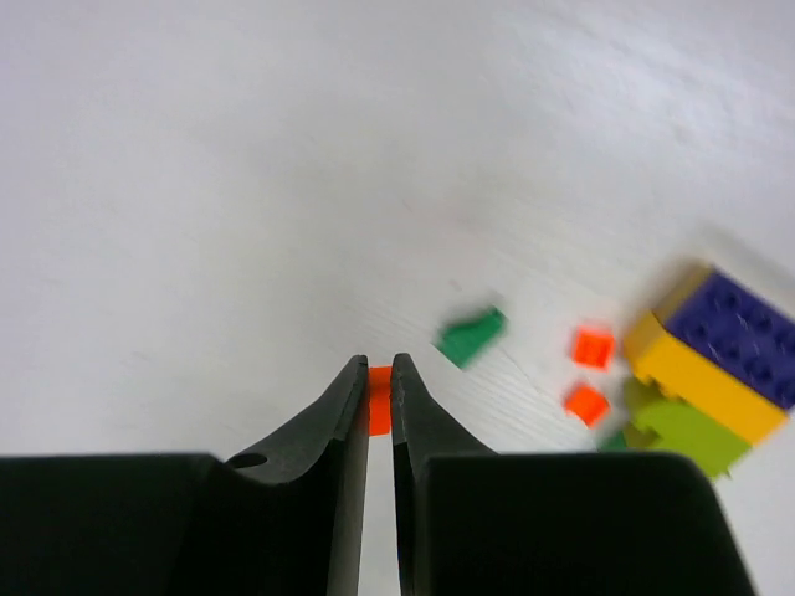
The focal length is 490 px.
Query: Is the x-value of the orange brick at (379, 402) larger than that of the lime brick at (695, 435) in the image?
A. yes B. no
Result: B
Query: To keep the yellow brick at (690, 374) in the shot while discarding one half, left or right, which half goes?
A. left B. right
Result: A
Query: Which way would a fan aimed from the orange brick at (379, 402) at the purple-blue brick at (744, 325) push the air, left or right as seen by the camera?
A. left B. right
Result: B
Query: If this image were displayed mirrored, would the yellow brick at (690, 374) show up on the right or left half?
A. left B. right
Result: A
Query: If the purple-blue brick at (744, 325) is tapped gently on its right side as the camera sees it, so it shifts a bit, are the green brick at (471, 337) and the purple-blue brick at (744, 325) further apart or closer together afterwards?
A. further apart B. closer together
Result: B
